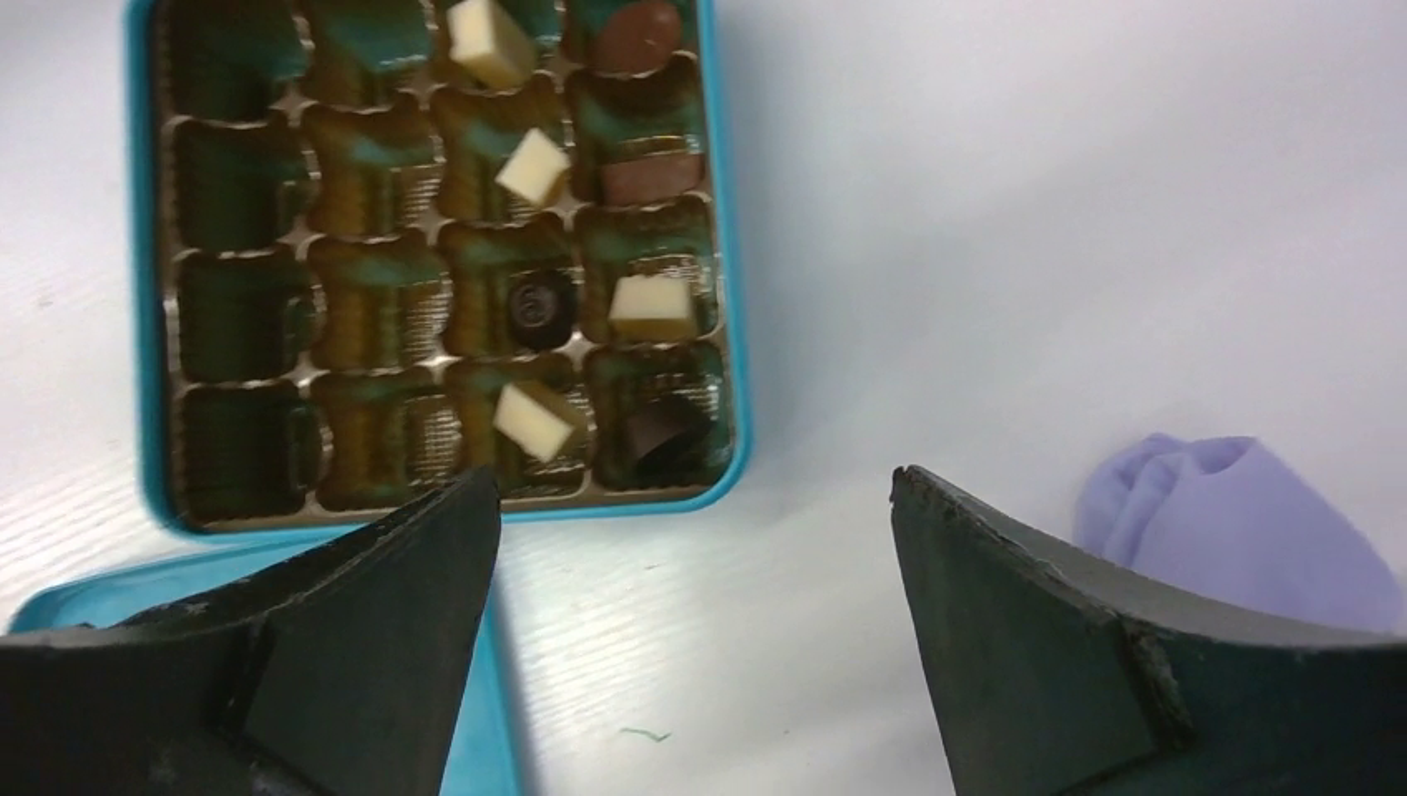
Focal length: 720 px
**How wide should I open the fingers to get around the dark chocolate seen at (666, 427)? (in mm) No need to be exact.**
The true width of the dark chocolate seen at (666, 427) is 27 millimetres.

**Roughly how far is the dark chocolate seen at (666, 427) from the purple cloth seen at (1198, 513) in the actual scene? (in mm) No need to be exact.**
Going straight from the dark chocolate seen at (666, 427) to the purple cloth seen at (1198, 513) covers 145 millimetres.

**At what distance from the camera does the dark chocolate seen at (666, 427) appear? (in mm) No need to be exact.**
The distance between the lens and the dark chocolate seen at (666, 427) is 225 millimetres.

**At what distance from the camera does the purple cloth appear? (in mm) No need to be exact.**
From the lens, the purple cloth is about 178 millimetres away.

